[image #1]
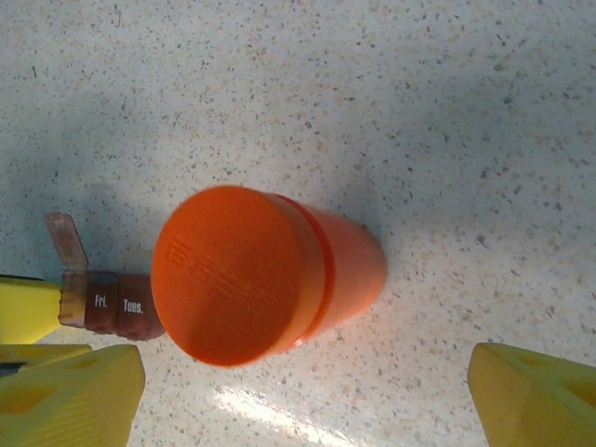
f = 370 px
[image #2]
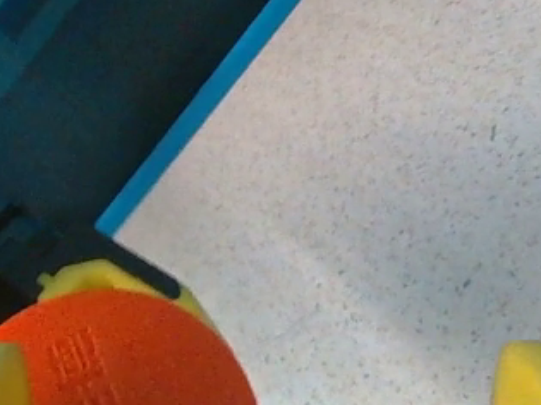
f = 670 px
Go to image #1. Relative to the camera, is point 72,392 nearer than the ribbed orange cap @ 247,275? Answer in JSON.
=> {"answer": true}
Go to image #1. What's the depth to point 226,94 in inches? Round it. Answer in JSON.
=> {"answer_in": 9}
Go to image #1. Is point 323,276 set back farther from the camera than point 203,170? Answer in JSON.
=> {"answer": false}
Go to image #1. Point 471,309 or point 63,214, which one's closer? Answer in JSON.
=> {"answer": "point 471,309"}
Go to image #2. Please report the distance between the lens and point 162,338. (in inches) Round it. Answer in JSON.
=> {"answer_in": 5}
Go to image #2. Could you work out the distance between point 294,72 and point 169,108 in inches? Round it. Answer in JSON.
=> {"answer_in": 8}
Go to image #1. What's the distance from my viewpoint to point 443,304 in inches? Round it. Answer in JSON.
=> {"answer_in": 7}
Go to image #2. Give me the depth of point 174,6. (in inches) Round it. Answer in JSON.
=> {"answer_in": 29}
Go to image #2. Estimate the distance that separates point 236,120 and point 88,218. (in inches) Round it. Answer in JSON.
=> {"answer_in": 9}
